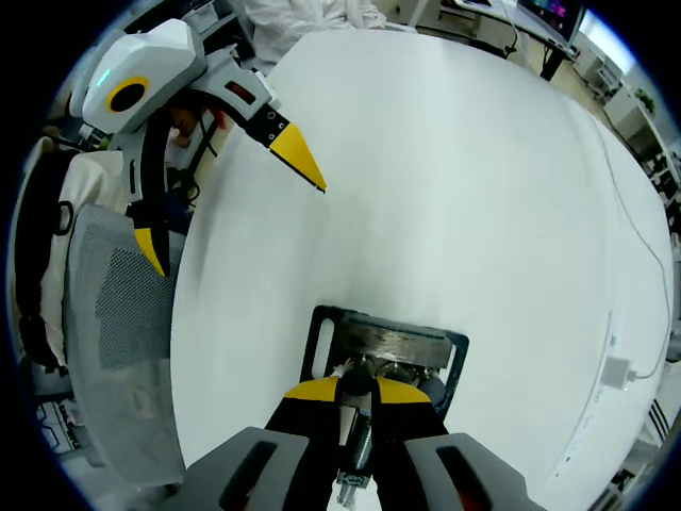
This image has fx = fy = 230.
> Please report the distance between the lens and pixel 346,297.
Roughly 19.0 centimetres.
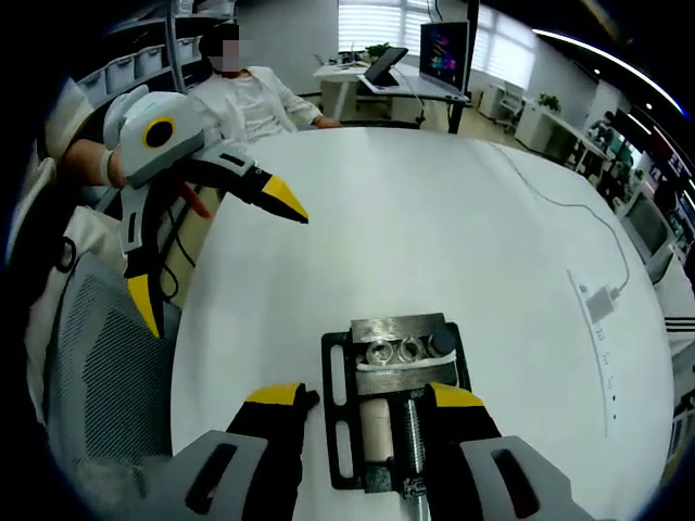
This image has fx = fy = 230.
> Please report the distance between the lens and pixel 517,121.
Roughly 243.8 centimetres.
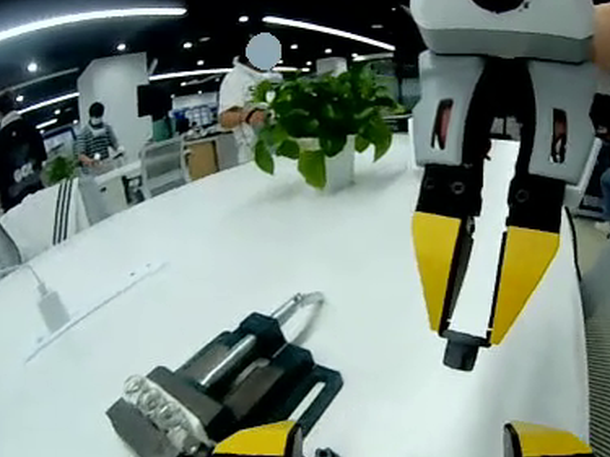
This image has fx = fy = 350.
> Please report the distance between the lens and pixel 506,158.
Roughly 97.9 centimetres.
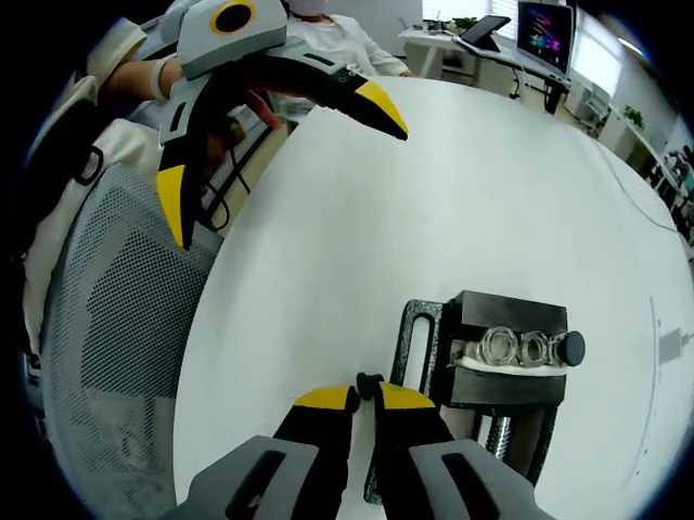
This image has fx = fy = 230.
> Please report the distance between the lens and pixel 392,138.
Roughly 24.5 centimetres.
